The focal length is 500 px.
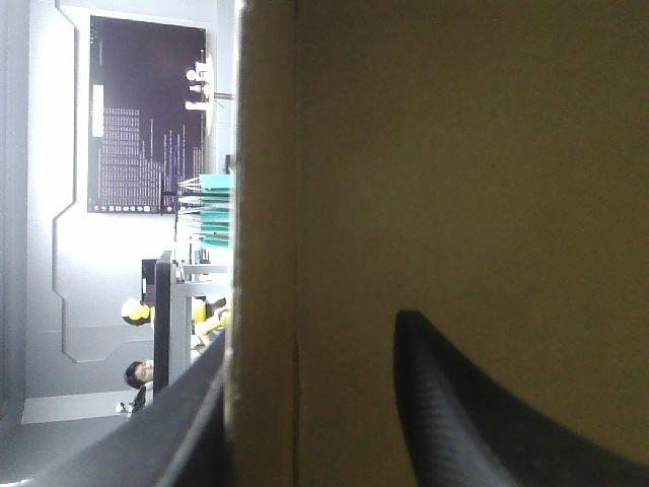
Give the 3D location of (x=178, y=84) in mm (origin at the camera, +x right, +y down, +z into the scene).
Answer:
(-1272, -1205, 4531)

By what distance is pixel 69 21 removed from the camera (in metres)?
4.357

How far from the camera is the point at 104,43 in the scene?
14.438 feet

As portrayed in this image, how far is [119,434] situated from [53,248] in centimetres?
493.7

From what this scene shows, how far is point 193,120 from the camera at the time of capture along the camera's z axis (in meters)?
4.571

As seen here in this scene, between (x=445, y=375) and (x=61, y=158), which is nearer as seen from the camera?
(x=445, y=375)

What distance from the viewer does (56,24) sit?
434.7 cm

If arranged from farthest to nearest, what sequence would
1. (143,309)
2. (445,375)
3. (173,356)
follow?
(143,309)
(173,356)
(445,375)

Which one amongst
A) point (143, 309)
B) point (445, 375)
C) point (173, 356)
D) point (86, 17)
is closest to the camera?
point (445, 375)

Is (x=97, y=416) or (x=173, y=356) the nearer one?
(x=173, y=356)

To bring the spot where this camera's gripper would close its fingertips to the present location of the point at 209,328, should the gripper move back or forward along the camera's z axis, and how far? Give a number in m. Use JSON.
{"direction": "forward", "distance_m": 2.835}

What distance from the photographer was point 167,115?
452.4 cm

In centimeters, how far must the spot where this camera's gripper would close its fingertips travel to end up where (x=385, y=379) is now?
3.7

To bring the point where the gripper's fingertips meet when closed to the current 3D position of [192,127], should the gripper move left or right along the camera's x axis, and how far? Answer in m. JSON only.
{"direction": "left", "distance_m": 1.169}

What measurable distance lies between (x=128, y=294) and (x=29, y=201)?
115.4cm

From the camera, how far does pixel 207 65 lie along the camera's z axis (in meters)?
4.511

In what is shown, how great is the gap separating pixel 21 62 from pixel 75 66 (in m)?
0.419

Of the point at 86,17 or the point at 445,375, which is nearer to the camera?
the point at 445,375

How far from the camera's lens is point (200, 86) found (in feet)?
14.853

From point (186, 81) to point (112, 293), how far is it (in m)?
2.023

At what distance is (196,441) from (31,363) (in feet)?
17.050

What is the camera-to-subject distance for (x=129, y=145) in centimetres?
447.7

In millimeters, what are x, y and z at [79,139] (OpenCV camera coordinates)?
(-2100, -690, 4411)

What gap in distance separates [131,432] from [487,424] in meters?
0.051

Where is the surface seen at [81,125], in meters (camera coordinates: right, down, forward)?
(-2.082, -0.814, 4.410)

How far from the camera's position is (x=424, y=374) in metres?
0.092

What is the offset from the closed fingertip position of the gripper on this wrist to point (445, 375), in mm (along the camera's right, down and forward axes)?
(20, -5, -34)
